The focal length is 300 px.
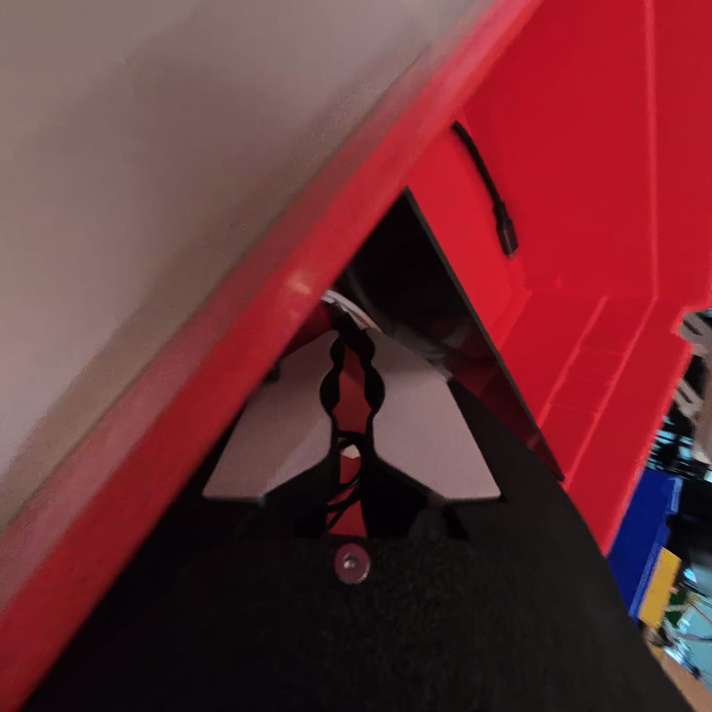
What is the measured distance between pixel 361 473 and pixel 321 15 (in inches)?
8.22

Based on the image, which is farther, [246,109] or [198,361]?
[246,109]

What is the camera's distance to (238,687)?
38 millimetres

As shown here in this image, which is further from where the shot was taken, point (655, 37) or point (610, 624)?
point (655, 37)

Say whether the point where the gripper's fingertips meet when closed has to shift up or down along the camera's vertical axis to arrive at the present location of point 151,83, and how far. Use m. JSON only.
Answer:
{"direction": "up", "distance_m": 0.075}

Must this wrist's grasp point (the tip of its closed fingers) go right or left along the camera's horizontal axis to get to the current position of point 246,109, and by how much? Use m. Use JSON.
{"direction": "left", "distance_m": 0.039}

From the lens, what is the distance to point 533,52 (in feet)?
0.438

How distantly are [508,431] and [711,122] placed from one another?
0.173m

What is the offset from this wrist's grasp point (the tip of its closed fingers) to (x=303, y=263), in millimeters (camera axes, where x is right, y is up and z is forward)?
(-7, 5, -95)

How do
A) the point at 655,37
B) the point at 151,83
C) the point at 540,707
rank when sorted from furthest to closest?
the point at 655,37 > the point at 151,83 > the point at 540,707

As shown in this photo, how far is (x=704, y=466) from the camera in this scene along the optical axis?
319.9 centimetres

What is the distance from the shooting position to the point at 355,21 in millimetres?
125

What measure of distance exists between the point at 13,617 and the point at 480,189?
0.790ft

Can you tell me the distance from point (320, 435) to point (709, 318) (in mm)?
427

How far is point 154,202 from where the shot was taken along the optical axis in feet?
0.325

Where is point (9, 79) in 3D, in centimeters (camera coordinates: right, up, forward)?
(-8.9, 7.1, 7.7)

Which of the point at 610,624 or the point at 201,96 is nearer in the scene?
the point at 610,624

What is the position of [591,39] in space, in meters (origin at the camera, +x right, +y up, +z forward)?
(0.097, 0.131, 0.123)

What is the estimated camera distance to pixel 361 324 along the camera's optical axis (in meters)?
0.139

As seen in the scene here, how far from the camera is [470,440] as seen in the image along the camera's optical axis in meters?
0.075

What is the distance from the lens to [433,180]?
16.6 cm

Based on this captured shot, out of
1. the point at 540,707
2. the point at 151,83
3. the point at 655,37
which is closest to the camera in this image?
the point at 540,707

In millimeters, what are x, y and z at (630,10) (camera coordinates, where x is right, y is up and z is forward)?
(105, 133, 115)

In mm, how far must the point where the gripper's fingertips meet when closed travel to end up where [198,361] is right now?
96

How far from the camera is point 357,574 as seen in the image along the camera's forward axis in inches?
1.92

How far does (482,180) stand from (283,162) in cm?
13.3

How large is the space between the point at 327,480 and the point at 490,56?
0.097 meters
